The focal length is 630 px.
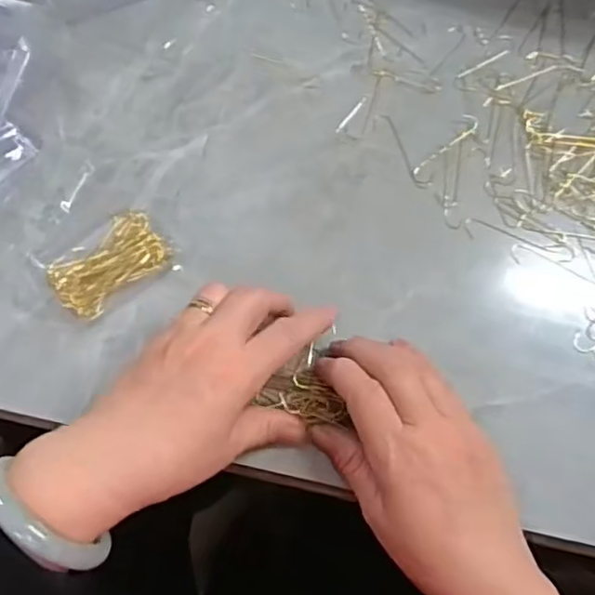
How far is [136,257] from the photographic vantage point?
39.1cm

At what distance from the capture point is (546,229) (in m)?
0.415

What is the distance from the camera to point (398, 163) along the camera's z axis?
427mm

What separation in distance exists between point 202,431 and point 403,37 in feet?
1.072

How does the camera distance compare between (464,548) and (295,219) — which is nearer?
(464,548)

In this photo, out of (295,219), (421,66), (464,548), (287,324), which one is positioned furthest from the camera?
(421,66)

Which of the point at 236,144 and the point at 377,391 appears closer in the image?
the point at 377,391

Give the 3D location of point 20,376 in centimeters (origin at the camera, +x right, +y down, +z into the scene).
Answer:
(-16.4, 4.7, 37.5)

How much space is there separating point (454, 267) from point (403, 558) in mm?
180

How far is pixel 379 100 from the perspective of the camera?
0.446 metres

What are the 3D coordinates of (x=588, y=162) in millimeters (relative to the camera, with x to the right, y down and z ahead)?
(198, -92, 431)

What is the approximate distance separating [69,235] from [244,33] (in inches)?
7.73

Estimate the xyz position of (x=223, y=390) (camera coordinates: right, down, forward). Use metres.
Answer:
(-0.036, 0.045, 0.304)

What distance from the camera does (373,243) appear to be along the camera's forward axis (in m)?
0.409

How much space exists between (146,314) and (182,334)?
75 mm

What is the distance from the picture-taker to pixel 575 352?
0.385 meters

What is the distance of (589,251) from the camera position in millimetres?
410

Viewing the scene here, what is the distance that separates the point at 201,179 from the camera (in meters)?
0.422

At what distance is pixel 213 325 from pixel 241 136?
0.168 meters

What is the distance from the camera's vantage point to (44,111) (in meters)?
0.434

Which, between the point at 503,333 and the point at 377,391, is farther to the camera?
the point at 503,333

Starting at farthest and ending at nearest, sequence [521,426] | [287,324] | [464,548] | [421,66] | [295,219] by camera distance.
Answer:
1. [421,66]
2. [295,219]
3. [521,426]
4. [287,324]
5. [464,548]

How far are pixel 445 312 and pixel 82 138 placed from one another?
0.268m
